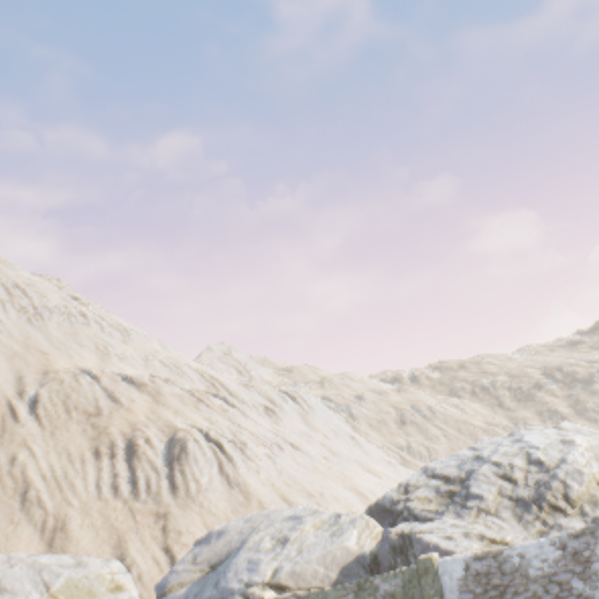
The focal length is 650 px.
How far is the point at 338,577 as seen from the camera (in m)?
27.1

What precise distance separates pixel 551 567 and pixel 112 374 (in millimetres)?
58221

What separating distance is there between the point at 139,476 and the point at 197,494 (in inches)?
190

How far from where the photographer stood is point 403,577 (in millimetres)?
22925

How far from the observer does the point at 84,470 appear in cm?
5628

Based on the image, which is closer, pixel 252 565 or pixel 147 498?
pixel 252 565

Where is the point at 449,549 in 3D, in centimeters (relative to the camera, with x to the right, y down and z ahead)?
(567, 879, 2449)

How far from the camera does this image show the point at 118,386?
7010cm

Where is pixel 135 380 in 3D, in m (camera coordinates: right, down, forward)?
(-15.79, 7.52, 72.25)

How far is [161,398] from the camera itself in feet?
225

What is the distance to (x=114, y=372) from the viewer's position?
75888mm

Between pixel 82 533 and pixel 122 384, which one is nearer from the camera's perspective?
pixel 82 533

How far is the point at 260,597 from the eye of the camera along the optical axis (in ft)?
82.3

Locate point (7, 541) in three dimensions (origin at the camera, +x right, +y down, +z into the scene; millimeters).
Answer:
(-17937, 14827, 48657)

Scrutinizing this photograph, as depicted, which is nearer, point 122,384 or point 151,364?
point 122,384

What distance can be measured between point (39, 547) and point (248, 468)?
53.1 ft

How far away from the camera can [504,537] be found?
2553cm

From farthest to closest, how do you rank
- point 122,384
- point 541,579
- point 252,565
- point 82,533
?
point 122,384
point 82,533
point 252,565
point 541,579

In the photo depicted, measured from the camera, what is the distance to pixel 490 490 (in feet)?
97.7

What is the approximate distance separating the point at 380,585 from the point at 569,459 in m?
12.1

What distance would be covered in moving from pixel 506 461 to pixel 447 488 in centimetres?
311

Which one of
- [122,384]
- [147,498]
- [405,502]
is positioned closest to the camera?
[405,502]

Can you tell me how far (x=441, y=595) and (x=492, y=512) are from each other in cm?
737
